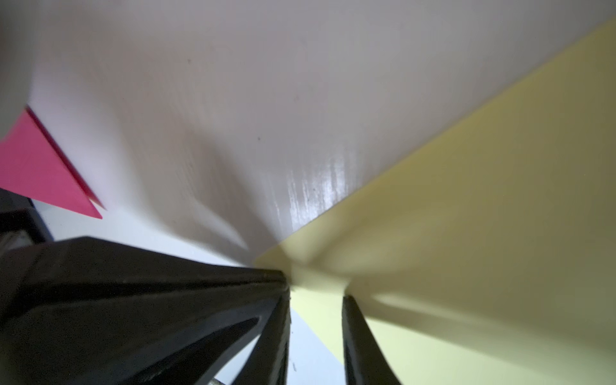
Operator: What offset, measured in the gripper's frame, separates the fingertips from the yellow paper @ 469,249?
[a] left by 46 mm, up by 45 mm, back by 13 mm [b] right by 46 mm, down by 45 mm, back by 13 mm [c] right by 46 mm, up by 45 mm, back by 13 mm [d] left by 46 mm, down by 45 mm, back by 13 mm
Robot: [c]
